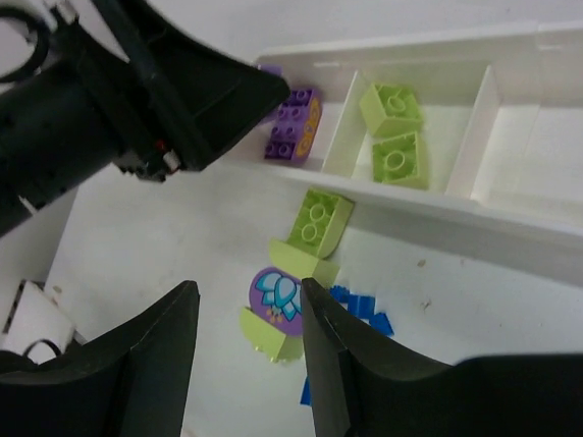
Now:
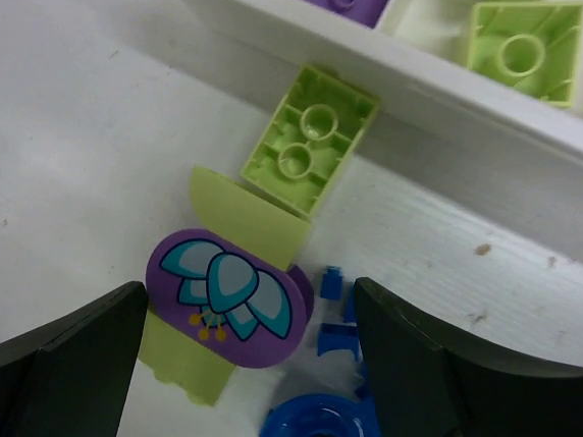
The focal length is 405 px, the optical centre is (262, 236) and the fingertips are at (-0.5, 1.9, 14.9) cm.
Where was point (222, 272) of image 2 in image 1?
[281, 287]
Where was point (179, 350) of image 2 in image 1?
[262, 330]
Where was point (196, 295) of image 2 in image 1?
[269, 300]
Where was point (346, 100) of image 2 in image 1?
[327, 199]
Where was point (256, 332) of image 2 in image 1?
[295, 316]
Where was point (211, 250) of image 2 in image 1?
[276, 276]
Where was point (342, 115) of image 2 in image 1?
[327, 206]
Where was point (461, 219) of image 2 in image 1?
[407, 249]
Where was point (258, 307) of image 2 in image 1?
[296, 302]
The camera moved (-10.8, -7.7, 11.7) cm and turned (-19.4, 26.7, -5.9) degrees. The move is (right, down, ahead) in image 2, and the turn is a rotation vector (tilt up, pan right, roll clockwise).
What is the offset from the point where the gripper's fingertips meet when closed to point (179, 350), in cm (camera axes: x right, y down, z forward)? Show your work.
Match in image 1: (262, 330)
Lens distortion: small
With the camera's turn undone = (262, 330) rotated by (19.4, -26.7, 5.9) degrees = (55, 180)
Parallax in y = 180 - 350 = -170 px
Pixels from centre = 180 - 236 = -56 px
Depth = (focal length * move down - pixels from centre * move ahead) / parallax = (405 * (-7.7) - (-56) * 11.7) / (-170) = (-3118.5 - (-655.2)) / (-170) = -2463.3 / (-170) = 14.5 cm
Right of the camera = (x - centre x) * depth / focal length = (179 - 262) * 14.5 / 405 = -3.0 cm
Down from the camera = (y - centre y) * depth / focal length = (350 - 236) * 14.5 / 405 = 4.1 cm
From the fingertips = (right, down, depth) - fingertips = (-3.0, 4.1, 14.5) - (-0.5, 1.9, 14.9) = (-2.5, 2.2, -0.4) cm
Between the fingers? maybe
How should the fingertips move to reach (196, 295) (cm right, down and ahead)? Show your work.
Match in image 1: (269, 300)
Lens distortion: small
With the camera's turn undone = (269, 300) rotated by (19.4, -26.7, 5.9) degrees = (65, 148)
Parallax in y = 148 - 295 = -147 px
Pixels from centre = 148 - 236 = -88 px
Depth = (focal length * move down - pixels from centre * move ahead) / parallax = (405 * (-7.7) - (-88) * 11.7) / (-147) = (-3118.5 - (-1029.6)) / (-147) = -2088.9 / (-147) = 14.2 cm
Right of the camera = (x - centre x) * depth / focal length = (196 - 262) * 14.2 / 405 = -2.3 cm
Down from the camera = (y - centre y) * depth / focal length = (295 - 236) * 14.2 / 405 = 2.1 cm
From the fingertips = (right, down, depth) - fingertips = (-2.3, 2.1, 14.2) - (-0.5, 1.9, 14.9) = (-1.8, 0.2, -0.7) cm
Between the fingers? yes
